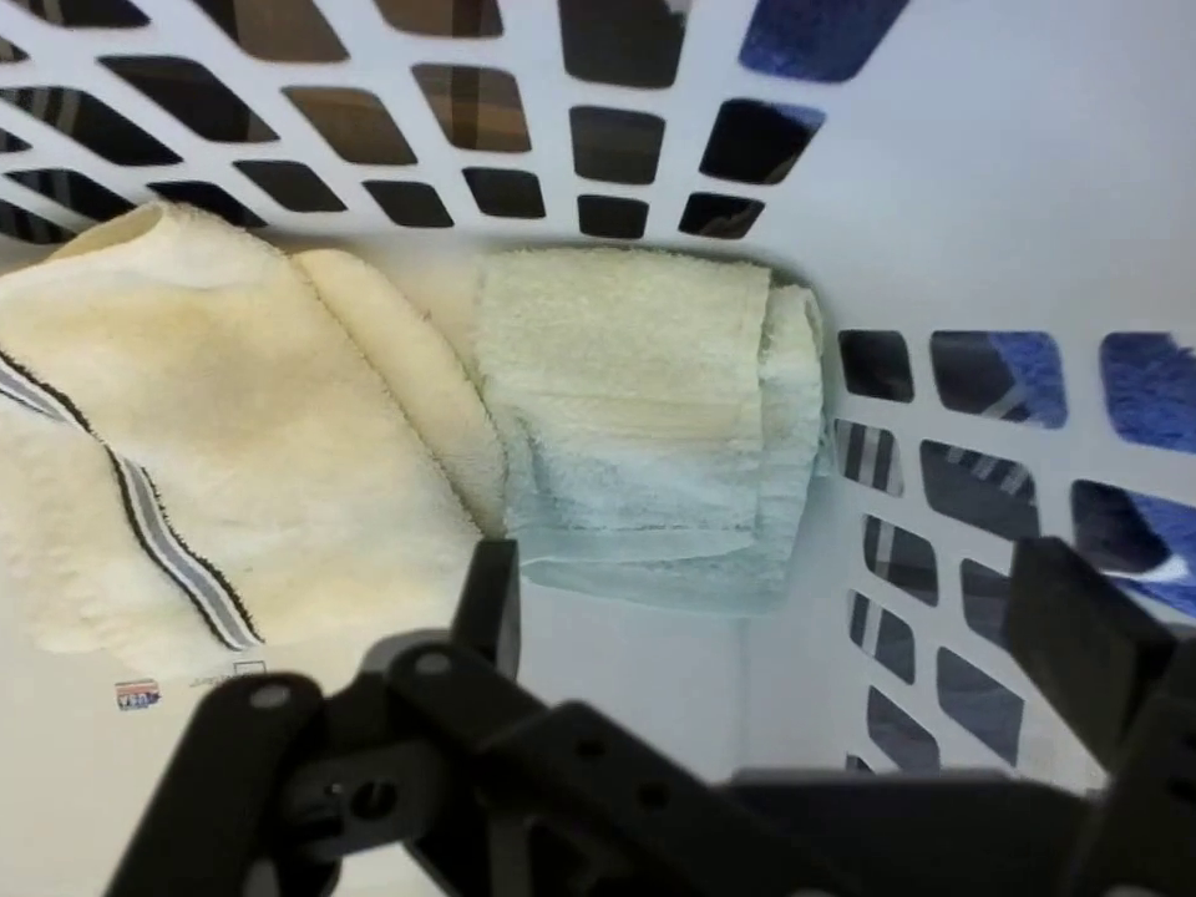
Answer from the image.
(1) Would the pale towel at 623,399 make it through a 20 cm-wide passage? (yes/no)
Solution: Yes
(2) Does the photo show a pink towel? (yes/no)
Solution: No
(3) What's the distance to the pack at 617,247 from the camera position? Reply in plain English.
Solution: I don't see any pack in this image.
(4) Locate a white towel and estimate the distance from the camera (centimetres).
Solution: 256,461, 31.0 cm
